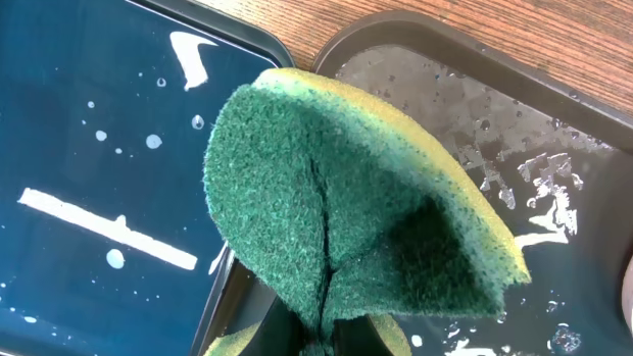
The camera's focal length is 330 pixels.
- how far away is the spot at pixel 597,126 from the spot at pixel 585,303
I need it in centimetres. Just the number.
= 12.5
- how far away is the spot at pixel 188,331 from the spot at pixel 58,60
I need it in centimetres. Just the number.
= 18.5
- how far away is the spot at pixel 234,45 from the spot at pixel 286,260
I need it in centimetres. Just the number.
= 14.5
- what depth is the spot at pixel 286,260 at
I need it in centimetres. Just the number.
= 7.5
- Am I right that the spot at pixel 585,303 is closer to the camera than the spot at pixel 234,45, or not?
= Nope
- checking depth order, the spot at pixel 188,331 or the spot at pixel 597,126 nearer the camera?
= spot at pixel 597,126
